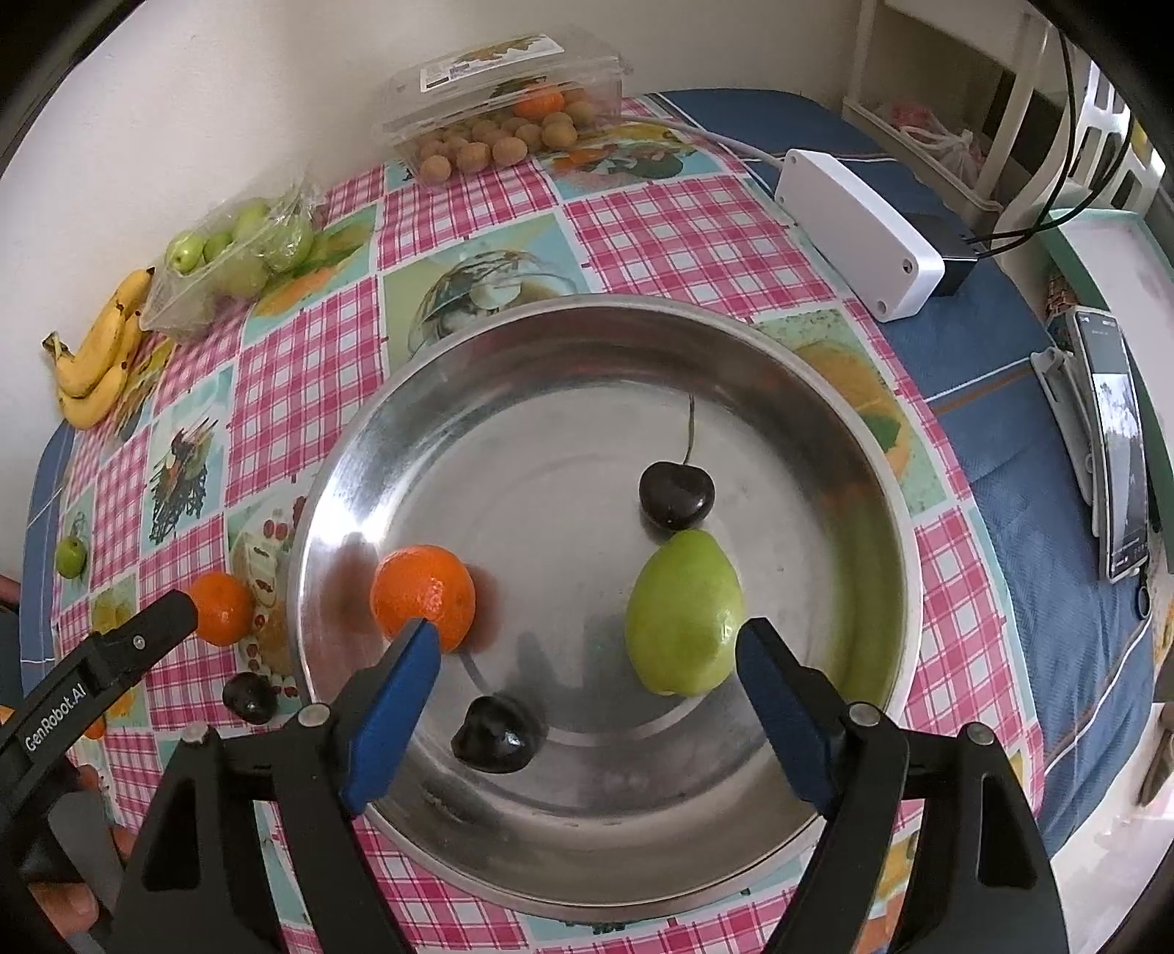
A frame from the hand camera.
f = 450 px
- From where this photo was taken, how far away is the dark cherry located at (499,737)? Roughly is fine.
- 0.14 m.
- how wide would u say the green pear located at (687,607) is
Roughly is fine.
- 0.04 m.
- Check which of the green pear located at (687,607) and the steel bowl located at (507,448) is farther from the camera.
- The steel bowl.
